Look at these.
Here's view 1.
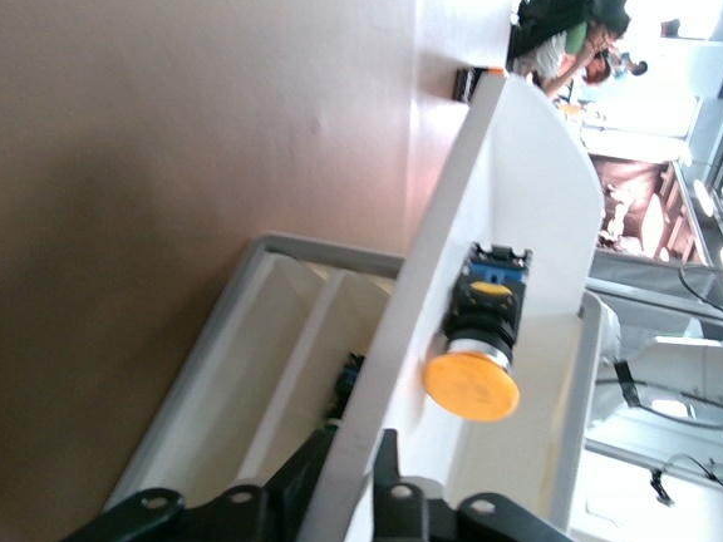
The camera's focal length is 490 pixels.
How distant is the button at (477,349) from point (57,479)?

Approximately 27.8 cm

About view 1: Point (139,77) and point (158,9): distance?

Approximately 4.4 cm

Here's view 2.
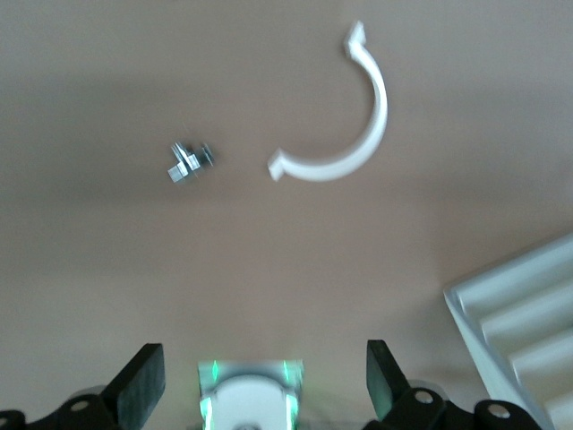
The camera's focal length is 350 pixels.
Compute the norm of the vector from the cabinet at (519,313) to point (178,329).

Approximately 52.6 cm

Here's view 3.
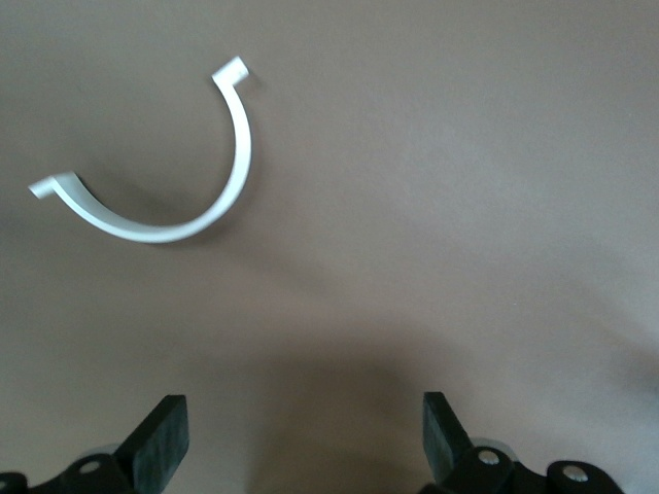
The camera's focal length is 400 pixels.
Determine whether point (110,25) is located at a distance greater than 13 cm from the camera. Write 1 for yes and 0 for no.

1

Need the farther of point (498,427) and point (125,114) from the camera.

Point (498,427)

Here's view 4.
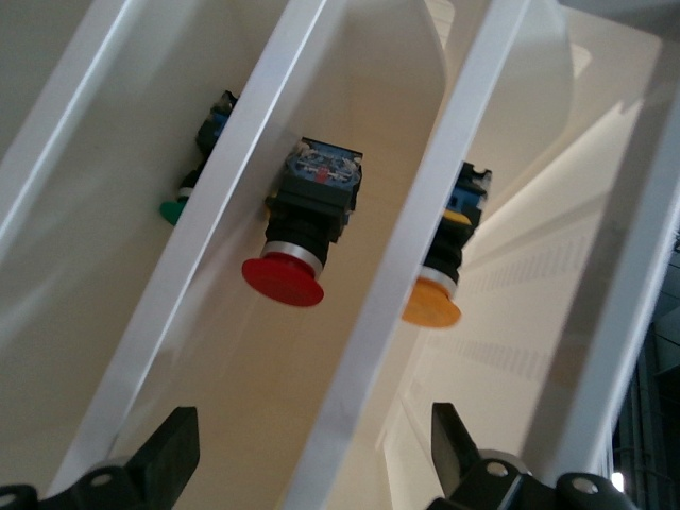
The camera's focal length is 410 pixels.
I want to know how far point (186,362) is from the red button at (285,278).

Approximately 5.2 cm

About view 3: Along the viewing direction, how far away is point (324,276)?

Approximately 36.3 cm

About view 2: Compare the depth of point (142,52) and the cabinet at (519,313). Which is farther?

The cabinet at (519,313)

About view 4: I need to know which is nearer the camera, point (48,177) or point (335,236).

Point (48,177)

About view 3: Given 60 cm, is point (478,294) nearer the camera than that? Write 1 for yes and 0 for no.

1

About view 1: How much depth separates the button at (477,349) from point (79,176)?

Approximately 9.2 cm

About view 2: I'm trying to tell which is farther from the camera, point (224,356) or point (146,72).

Point (224,356)

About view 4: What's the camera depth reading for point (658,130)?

Approximately 13.5 cm

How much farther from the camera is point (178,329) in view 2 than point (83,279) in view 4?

39.5 cm

